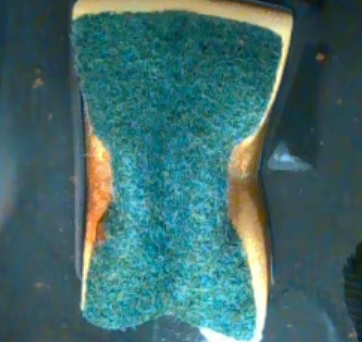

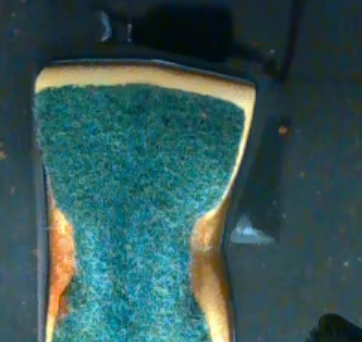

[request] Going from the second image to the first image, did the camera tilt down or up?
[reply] Down.
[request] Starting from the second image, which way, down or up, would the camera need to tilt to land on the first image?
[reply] Down.
